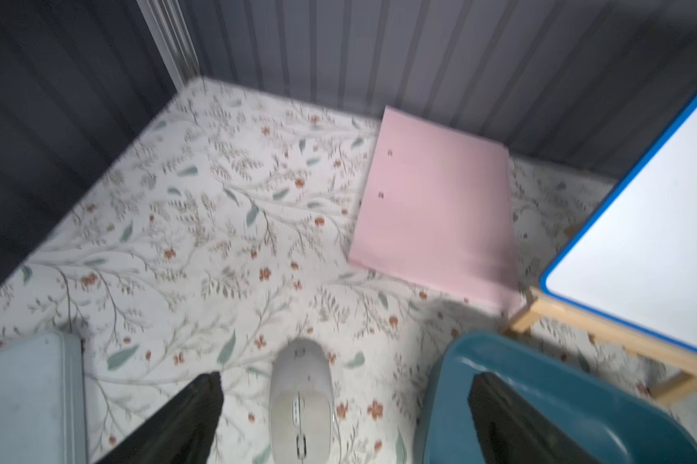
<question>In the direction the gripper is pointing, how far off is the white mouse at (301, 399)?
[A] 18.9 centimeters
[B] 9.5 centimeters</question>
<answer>B</answer>
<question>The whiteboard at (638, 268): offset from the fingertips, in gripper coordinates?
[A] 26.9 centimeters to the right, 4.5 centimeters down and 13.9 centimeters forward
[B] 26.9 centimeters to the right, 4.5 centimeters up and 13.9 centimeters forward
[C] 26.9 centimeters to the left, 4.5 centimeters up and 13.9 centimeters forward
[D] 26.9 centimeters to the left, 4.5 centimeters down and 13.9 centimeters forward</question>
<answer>A</answer>
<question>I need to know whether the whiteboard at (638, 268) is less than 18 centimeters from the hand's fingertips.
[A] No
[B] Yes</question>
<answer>A</answer>
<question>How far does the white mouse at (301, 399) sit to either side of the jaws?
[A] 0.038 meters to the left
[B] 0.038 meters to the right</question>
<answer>A</answer>
